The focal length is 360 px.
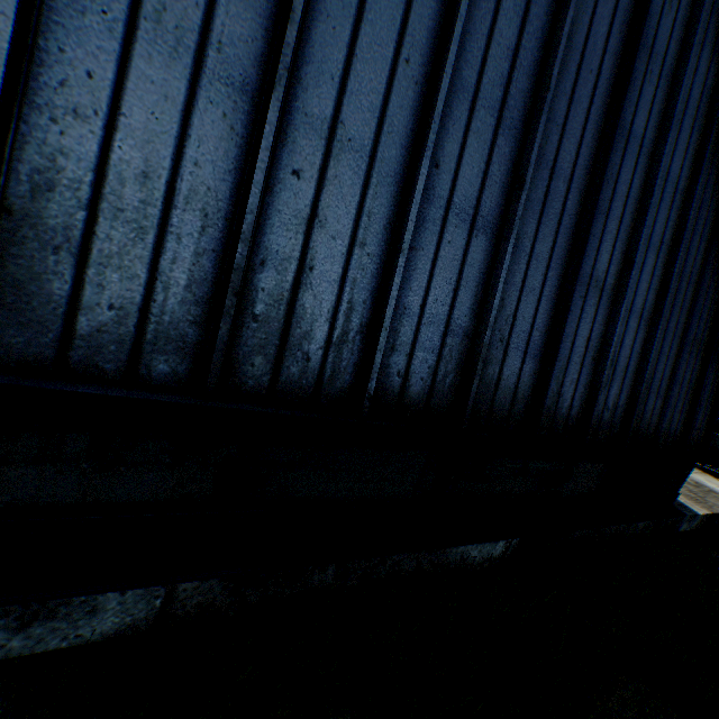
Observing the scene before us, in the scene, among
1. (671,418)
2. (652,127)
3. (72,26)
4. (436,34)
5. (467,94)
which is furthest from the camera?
(671,418)

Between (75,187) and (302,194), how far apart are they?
5.03 ft

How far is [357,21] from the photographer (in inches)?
118

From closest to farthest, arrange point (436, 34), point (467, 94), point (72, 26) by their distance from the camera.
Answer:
point (72, 26), point (436, 34), point (467, 94)

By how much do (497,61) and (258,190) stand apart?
3.11 m

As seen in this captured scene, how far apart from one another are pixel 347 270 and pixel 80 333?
208 cm

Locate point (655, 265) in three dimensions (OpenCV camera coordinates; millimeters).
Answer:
(5150, -1632, 6254)

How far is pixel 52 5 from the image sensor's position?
2098 mm

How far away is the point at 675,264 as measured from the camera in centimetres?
637

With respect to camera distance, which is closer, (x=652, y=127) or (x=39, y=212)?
(x=39, y=212)

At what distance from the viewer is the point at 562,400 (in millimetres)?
5449

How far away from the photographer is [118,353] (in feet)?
8.29

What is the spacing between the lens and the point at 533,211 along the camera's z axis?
4.46 m

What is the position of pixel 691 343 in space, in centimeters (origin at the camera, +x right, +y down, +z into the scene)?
(699, -34, 757)

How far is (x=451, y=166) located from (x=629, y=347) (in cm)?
486

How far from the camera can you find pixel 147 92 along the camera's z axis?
238 centimetres

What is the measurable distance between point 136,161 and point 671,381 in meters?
9.47

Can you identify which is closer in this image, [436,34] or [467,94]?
[436,34]

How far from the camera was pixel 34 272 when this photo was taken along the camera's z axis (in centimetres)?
224

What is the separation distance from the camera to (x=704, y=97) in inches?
244

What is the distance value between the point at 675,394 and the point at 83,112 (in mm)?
10204

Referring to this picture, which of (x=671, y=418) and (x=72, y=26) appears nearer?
(x=72, y=26)

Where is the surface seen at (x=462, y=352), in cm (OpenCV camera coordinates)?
(121, -9, 422)
